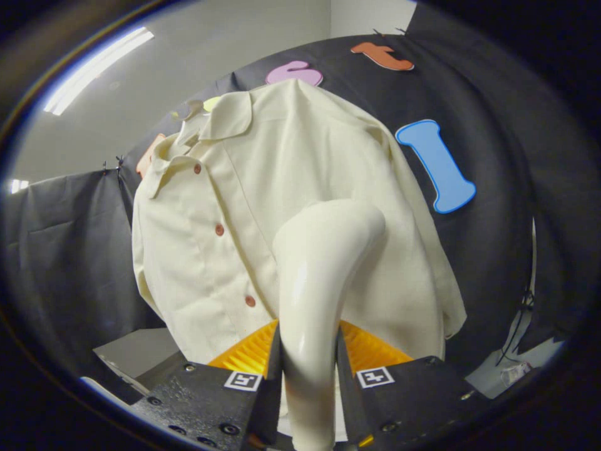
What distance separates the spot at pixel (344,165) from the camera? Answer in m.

0.202 metres.

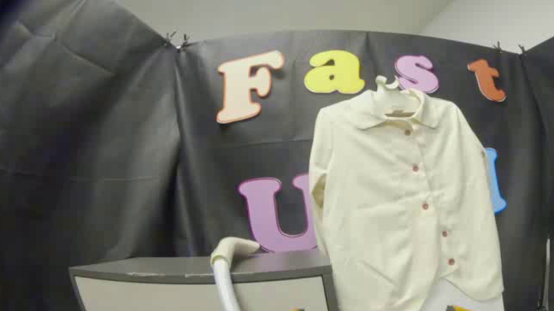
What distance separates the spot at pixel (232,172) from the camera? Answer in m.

0.978 metres.

